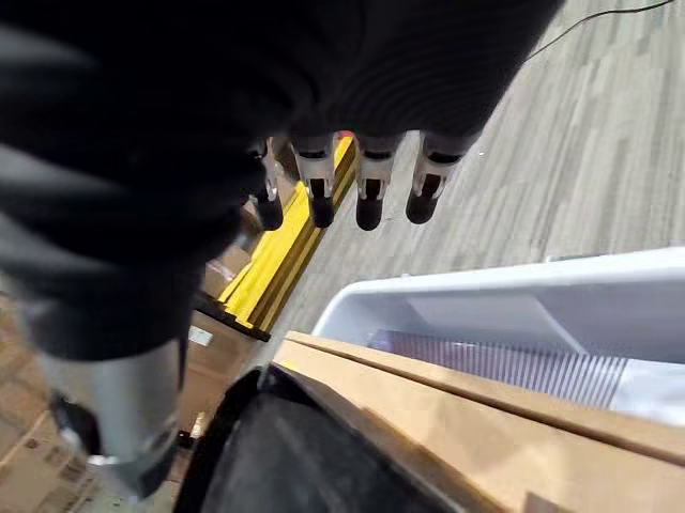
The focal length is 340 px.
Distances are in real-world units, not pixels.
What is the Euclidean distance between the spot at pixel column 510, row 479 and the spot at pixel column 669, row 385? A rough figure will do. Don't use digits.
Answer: thirteen centimetres
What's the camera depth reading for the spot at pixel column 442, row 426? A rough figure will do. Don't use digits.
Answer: sixteen centimetres
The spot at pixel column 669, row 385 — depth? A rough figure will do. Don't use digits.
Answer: eighteen centimetres
